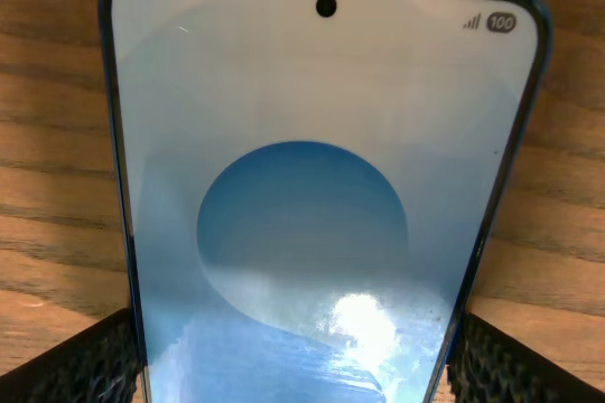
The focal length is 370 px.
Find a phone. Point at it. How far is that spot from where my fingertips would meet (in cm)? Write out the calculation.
Where the fingertips would meet: at (294, 330), depth ≈ 9.5 cm
Phone: at (319, 116), depth ≈ 6.7 cm
Forward = object depth − fingertip depth = 6.7 − 9.5 = -2.8 cm
Right of the fingertips ≈ 0.5 cm
Down from the fingertips ≈ -4.9 cm
Straight-line distance = √(forward² + right² + down²) = √((-2.8)² + 0.5² + (-4.9)²) = 5.7 cm
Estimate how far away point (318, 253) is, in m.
0.079
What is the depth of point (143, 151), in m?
0.071
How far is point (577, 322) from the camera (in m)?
0.093
